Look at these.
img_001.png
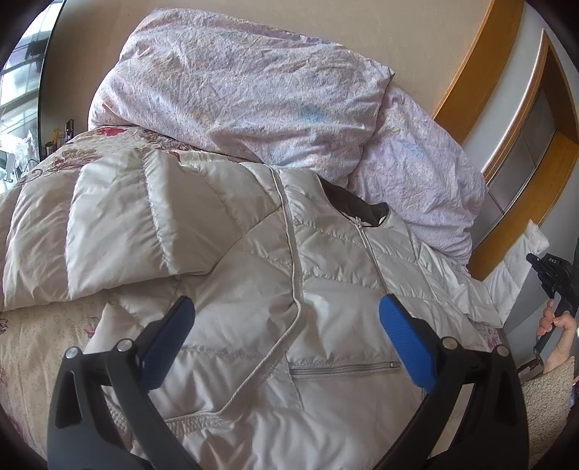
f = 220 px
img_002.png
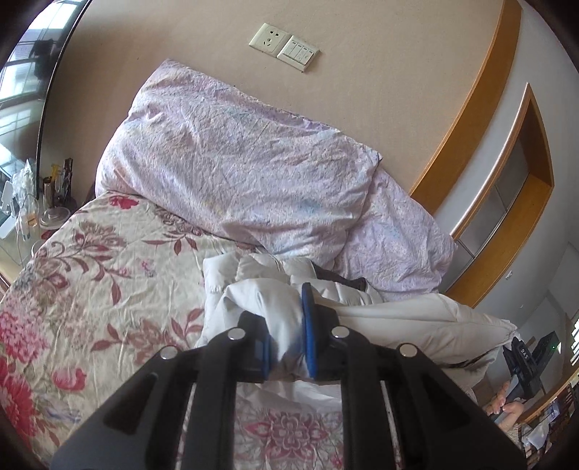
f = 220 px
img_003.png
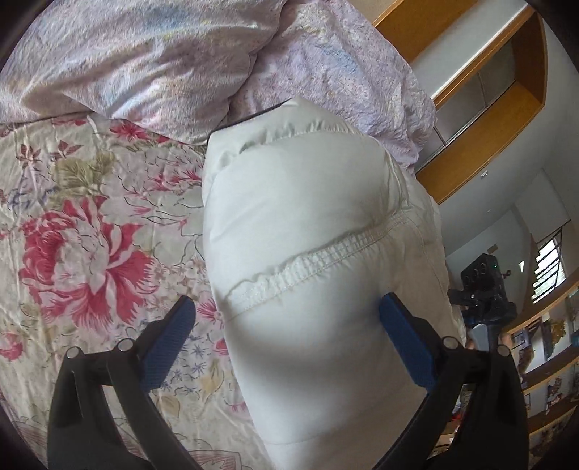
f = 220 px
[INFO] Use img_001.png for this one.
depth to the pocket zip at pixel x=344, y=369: 0.150 m
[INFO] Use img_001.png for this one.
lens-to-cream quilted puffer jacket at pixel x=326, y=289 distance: 0.216 m
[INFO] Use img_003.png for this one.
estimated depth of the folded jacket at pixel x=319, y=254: 0.105 m
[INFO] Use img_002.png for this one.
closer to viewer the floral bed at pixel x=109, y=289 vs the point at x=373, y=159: the floral bed at pixel x=109, y=289
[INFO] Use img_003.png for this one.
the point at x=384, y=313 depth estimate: 0.101 m
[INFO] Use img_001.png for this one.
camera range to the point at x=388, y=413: 0.121 m
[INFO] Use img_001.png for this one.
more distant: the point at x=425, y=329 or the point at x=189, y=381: the point at x=189, y=381
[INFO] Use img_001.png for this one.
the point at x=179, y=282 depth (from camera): 0.166 m
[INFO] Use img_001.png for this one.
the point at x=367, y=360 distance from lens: 0.161 m
